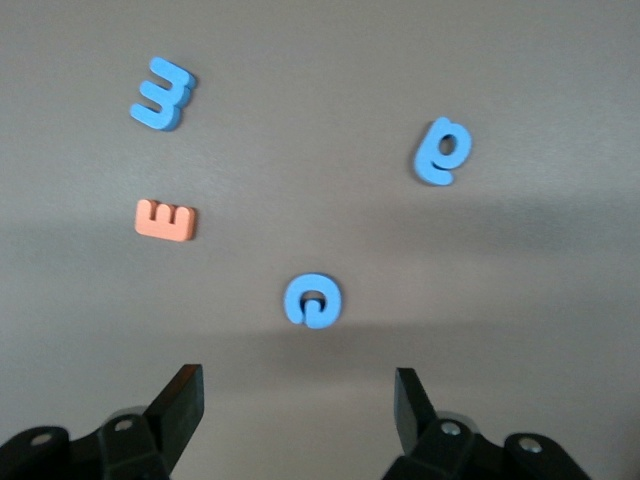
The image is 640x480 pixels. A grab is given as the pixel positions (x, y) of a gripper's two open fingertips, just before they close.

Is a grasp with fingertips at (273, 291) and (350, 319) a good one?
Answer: Yes

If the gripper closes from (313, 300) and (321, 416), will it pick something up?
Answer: No

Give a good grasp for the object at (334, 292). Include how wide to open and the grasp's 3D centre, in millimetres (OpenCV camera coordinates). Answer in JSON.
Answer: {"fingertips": [[271, 281], [357, 316]], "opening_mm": 54, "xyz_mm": [-5, 32, 226]}

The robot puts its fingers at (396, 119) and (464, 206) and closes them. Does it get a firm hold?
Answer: Yes

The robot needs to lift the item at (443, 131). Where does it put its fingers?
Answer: [[402, 135], [477, 173]]

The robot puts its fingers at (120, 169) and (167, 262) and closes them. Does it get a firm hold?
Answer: No

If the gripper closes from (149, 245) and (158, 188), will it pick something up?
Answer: Yes

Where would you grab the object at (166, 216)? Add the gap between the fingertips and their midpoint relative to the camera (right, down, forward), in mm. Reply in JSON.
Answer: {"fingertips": [[161, 255], [173, 185]], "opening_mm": 42, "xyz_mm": [-92, -14, 228]}

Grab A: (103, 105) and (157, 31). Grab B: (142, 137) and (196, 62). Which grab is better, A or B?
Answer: B

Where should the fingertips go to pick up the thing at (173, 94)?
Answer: [[128, 78], [200, 115]]

